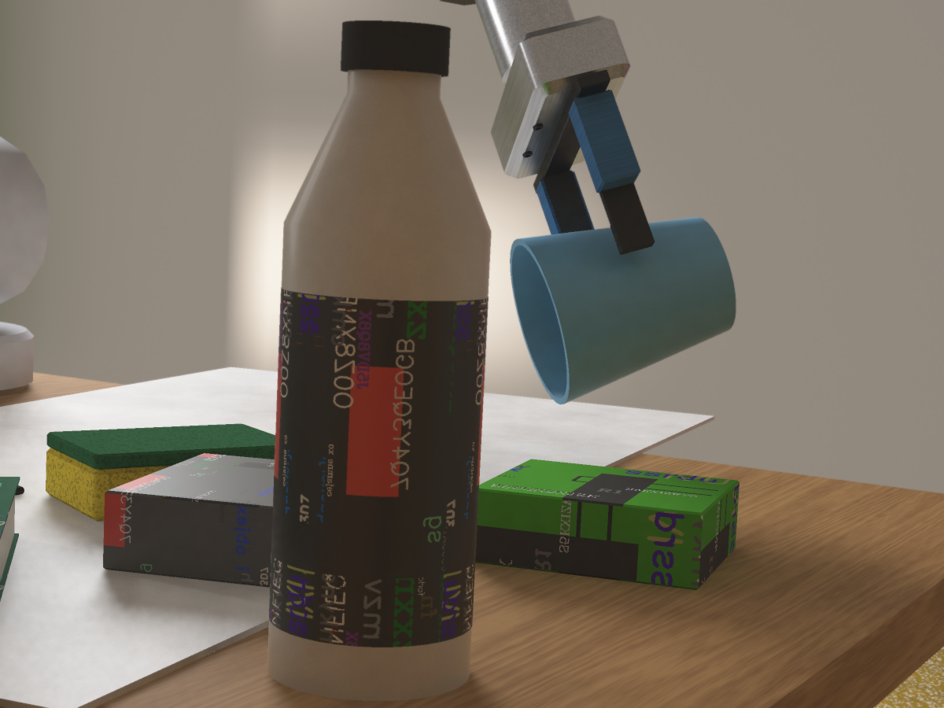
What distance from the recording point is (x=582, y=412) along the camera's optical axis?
1032 mm

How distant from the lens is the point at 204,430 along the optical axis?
2.388ft

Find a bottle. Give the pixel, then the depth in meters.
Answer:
(380,388), 0.455 meters

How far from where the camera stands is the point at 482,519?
630 millimetres

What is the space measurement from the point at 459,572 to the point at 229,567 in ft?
0.421

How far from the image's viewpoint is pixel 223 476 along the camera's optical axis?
24.41 inches

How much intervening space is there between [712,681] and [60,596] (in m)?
0.209

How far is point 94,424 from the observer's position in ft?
2.945

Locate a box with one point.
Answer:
(607, 522)

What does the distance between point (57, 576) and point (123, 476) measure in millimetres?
94

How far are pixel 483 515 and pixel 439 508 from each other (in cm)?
16.7

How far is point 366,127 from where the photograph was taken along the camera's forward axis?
1.510 feet

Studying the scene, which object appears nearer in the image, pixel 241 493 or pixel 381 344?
pixel 381 344

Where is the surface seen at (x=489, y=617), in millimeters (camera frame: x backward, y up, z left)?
(-556, -86, -6)

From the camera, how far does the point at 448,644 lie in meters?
0.473

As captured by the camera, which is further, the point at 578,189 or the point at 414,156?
the point at 578,189

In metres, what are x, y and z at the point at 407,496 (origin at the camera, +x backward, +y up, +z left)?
(-0.460, -0.038, 0.017)

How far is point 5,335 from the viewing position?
100.1cm

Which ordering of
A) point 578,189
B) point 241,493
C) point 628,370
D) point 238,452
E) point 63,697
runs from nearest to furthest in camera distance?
point 63,697, point 241,493, point 238,452, point 628,370, point 578,189
